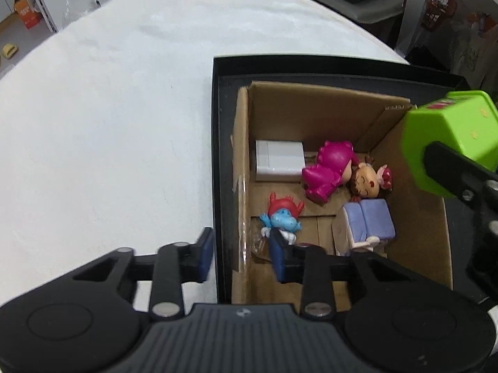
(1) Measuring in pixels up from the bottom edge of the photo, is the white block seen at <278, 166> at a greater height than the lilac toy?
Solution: Yes
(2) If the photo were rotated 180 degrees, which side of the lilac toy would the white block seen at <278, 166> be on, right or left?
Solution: Right
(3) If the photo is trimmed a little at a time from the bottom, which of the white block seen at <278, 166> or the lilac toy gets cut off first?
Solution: The lilac toy
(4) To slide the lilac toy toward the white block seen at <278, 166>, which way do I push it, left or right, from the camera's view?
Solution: Left
